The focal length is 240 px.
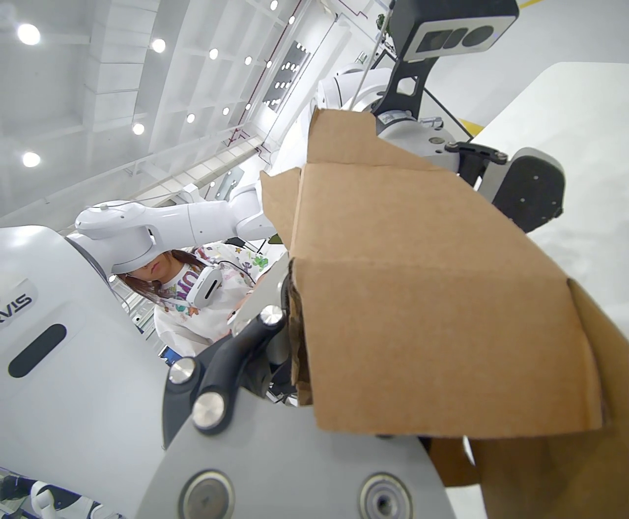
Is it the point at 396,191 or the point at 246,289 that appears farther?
the point at 246,289

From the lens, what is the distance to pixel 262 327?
81 mm

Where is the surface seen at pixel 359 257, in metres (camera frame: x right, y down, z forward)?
(0.014, 0.004, 0.068)

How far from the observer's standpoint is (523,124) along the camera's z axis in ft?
1.145

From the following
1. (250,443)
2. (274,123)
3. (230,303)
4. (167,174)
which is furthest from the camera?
(274,123)

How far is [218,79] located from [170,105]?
1202 millimetres

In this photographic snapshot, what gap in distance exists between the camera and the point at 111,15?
2768 mm

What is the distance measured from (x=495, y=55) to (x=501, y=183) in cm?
209.8

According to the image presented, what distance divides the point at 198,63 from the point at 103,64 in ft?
5.251

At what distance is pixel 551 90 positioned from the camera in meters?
0.328

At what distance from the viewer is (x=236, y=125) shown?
609.6 centimetres

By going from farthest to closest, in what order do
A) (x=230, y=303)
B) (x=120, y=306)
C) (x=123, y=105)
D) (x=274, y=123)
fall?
(x=274, y=123) > (x=123, y=105) > (x=230, y=303) > (x=120, y=306)

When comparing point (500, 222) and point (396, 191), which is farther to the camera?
point (396, 191)

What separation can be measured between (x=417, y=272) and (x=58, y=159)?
5296mm

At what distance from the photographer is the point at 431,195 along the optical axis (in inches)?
3.90

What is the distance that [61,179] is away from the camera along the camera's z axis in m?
3.522

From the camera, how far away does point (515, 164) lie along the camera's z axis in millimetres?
148

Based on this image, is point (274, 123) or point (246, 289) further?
point (274, 123)

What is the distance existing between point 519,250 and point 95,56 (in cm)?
506.7

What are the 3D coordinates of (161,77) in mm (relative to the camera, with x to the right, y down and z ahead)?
(-2581, -2829, 3839)

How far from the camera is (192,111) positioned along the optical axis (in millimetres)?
4821

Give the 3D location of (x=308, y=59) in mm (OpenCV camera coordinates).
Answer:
(-85, -3945, 4939)

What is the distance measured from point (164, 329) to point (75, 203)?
4.740m
